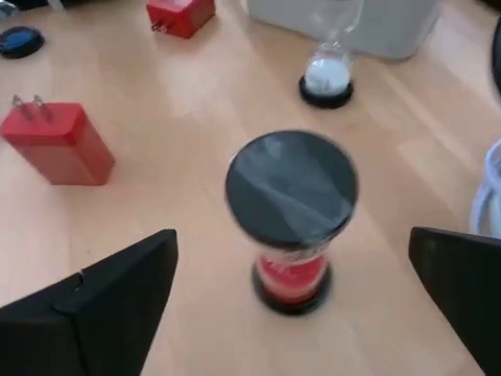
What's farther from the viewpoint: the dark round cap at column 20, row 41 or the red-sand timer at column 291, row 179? the dark round cap
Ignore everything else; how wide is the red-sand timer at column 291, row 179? 3.7 cm
